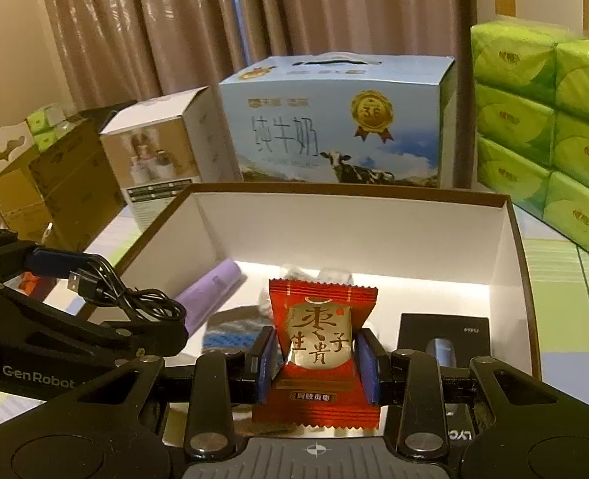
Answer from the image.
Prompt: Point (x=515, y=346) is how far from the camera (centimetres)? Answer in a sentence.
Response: Its depth is about 22.2 centimetres.

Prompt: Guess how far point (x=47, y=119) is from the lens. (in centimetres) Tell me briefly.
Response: 109.8 centimetres.

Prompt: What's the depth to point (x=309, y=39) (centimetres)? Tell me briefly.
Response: Roughly 116.9 centimetres.

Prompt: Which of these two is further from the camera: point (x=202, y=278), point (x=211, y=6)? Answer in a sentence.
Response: Point (x=211, y=6) is the more distant one.

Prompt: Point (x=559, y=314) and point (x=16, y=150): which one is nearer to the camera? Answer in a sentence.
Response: It looks like point (x=559, y=314) is nearer.

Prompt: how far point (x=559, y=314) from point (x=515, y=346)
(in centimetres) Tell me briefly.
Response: Looks like 14.7 centimetres.

